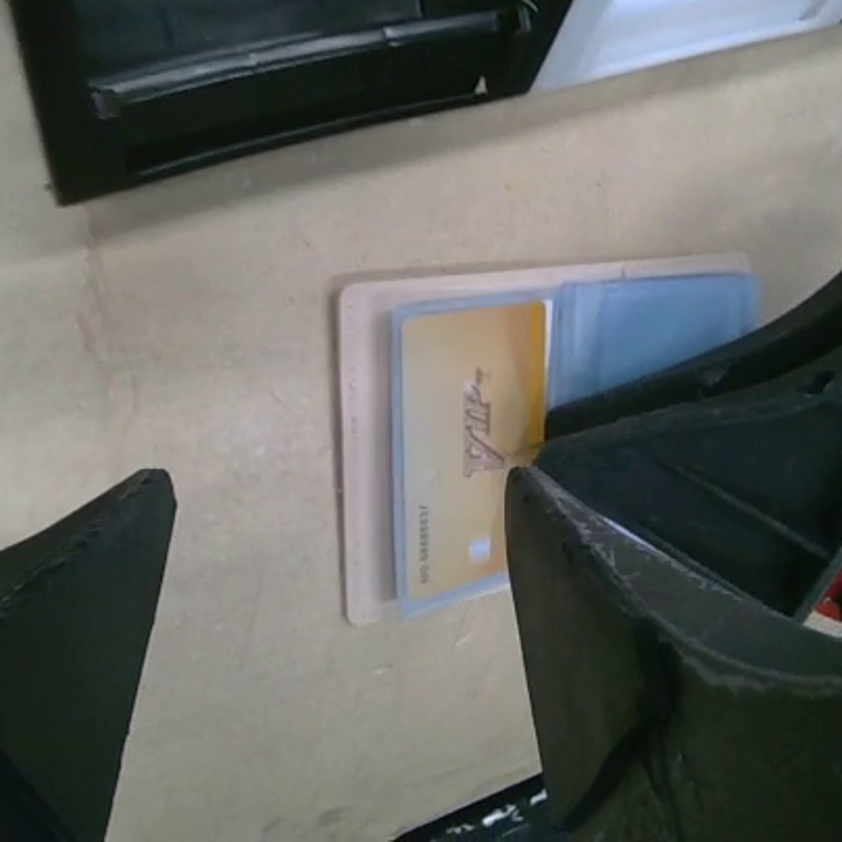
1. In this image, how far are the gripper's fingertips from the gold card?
11.0cm in a straight line.
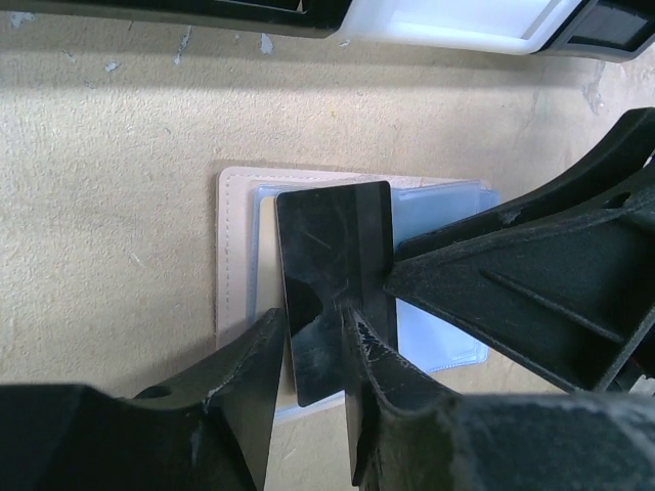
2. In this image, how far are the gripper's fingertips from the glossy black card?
3.6cm in a straight line.
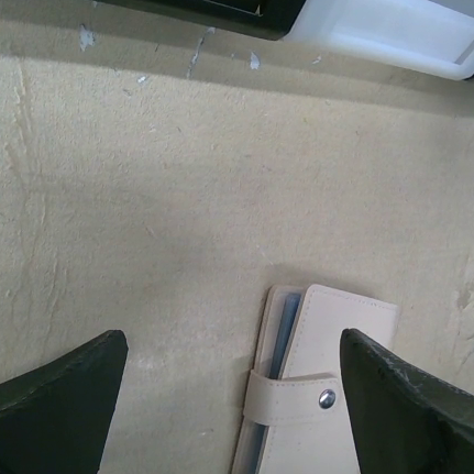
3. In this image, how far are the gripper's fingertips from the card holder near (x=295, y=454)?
8.9cm in a straight line.
